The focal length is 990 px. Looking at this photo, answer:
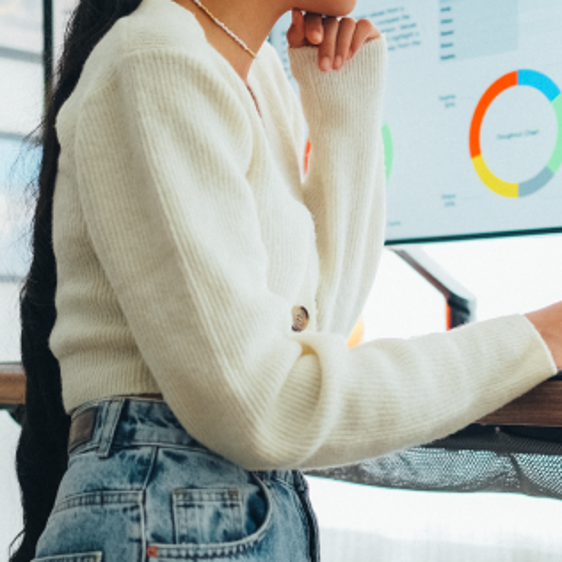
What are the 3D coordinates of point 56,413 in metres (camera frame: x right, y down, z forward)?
(-0.19, 0.11, 0.87)

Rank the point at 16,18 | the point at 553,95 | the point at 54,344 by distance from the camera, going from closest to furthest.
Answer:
1. the point at 54,344
2. the point at 553,95
3. the point at 16,18

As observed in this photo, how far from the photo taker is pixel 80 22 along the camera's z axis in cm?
87

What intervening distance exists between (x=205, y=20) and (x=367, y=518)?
1.32 m

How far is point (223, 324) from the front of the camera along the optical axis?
2.00 feet

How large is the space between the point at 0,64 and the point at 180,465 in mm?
1867

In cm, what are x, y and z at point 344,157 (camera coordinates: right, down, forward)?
(6, -13, 101)

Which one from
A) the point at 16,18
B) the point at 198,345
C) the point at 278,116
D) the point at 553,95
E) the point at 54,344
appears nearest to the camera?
the point at 198,345

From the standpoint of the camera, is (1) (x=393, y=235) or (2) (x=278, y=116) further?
(1) (x=393, y=235)

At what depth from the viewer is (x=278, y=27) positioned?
1601 millimetres

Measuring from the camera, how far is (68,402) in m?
0.73

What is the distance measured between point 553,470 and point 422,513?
930 mm

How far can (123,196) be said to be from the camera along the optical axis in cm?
66

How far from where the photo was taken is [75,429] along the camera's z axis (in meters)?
0.71

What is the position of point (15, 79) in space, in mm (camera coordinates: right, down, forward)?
(-595, -457, 2346)

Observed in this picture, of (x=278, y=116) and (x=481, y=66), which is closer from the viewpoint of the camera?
(x=278, y=116)

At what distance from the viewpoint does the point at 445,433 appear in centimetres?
66

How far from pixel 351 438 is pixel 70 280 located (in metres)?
0.24

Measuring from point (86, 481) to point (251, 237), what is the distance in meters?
0.19

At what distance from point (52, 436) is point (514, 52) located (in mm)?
781

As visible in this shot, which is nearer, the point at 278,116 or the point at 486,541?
the point at 278,116

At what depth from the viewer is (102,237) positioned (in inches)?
26.0

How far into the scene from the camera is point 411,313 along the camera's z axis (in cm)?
191
